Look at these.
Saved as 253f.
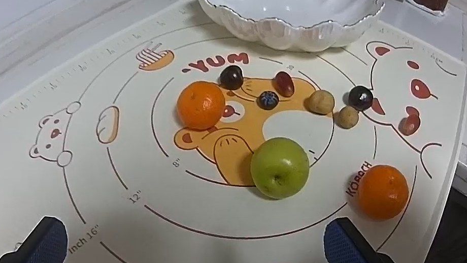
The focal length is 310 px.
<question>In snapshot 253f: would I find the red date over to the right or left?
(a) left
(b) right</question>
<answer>b</answer>
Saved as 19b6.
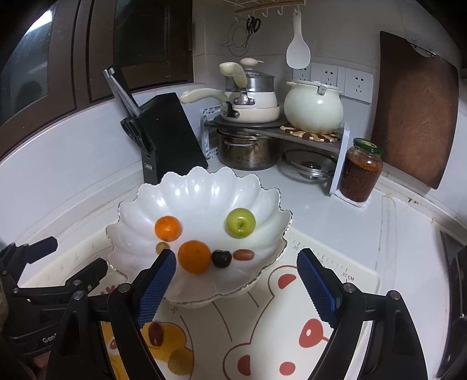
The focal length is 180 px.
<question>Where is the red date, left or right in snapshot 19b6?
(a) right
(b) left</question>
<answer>b</answer>
